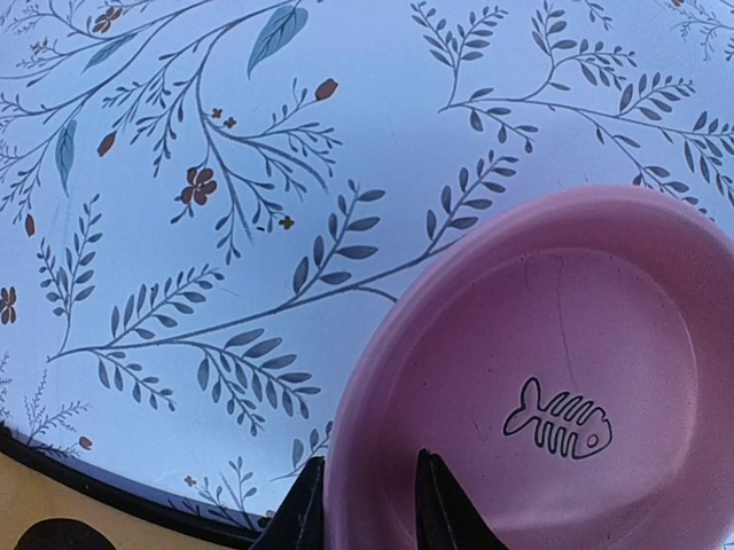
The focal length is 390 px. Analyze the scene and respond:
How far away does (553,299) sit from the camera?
0.317ft

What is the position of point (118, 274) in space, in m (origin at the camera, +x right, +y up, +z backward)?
(-0.085, 0.000, -0.115)

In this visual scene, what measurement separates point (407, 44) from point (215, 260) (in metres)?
0.093

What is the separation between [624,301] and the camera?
9.4 centimetres

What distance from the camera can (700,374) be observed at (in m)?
0.090

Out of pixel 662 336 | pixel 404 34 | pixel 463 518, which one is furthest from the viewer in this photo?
pixel 404 34

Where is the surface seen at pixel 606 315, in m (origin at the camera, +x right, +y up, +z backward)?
(0.066, -0.012, -0.095)

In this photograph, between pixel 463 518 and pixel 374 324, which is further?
pixel 374 324

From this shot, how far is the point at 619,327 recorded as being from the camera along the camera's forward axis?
0.095 m

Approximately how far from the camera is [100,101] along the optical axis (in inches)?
4.68

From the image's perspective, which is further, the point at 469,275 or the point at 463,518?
the point at 469,275

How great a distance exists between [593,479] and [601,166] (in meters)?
0.099

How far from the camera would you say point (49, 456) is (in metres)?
0.113

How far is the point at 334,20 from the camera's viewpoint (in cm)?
11.6

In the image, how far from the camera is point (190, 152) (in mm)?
115

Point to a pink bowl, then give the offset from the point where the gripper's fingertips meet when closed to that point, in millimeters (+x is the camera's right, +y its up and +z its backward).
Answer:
(572, 345), offset (55, 32, -4)

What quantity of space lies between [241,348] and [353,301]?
0.037 metres

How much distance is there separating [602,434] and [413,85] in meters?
0.122
